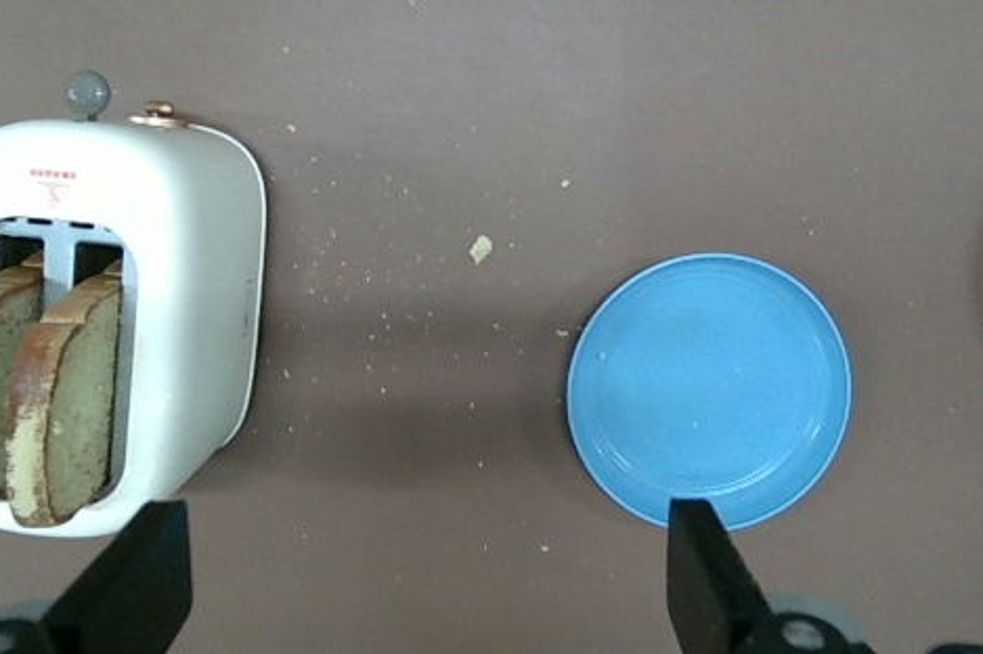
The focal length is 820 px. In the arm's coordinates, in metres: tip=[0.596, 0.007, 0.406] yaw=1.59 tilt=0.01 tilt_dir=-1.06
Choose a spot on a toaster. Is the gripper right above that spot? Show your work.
Toaster: at (130, 307)
Going straight down, the gripper lands at: (476, 242)
Error right in the image ~ -0.176 m
Error up in the image ~ -0.009 m
Image right, in the arm's axes = (cos(yaw), sin(yaw)) = (cos(1.59), sin(1.59)) = (-0.019, 1.000)
Image up, in the arm's axes = (-sin(yaw), cos(yaw)) = (-1.000, -0.019)
Move = error right * image right + error up * image up = -0.176 * (-0.019, 1.000) + (-0.009) * (-1.000, -0.019) = (0.012, -0.176) m
Target = tip + move = (0.596, 0.007) + (0.012, -0.176) = (0.608, -0.169) m
Length of the move = sqrt(0.012**2 + (-0.176)**2) = 0.176 m
Lined up (within 0.02 m)? 0.176 >= 0.02, so no
